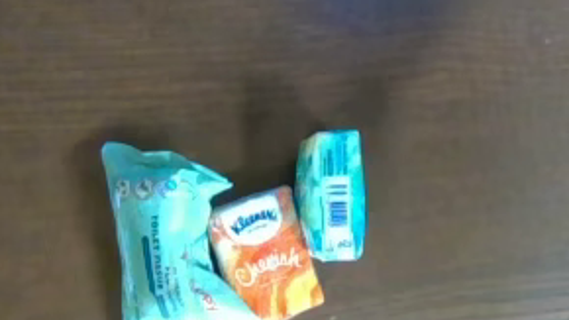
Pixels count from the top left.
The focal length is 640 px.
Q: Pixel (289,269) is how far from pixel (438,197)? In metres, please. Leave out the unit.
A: 0.120
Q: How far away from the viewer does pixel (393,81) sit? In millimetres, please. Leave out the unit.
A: 430
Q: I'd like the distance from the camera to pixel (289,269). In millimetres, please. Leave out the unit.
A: 378
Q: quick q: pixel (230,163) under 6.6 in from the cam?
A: No
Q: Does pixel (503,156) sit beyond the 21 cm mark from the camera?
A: Yes
